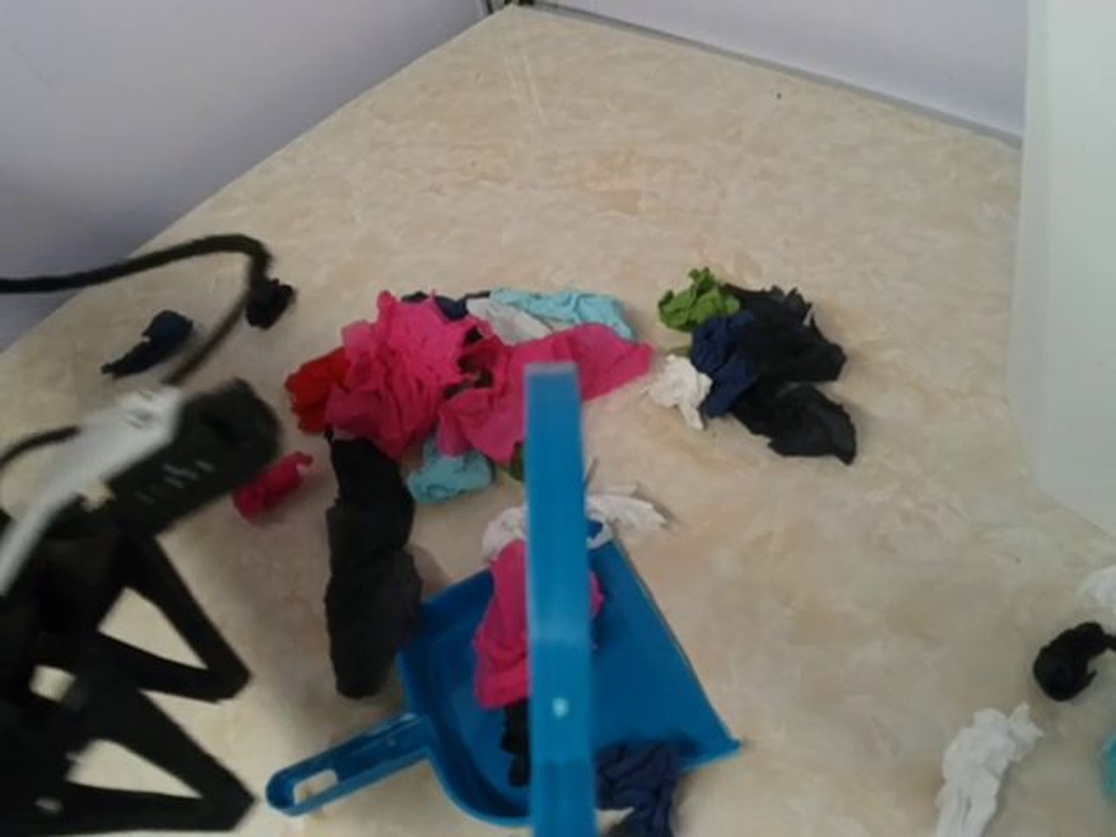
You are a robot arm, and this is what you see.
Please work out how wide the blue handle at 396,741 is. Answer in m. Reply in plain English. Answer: I'd say 0.020 m.
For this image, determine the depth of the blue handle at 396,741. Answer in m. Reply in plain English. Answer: Maybe 0.357 m.
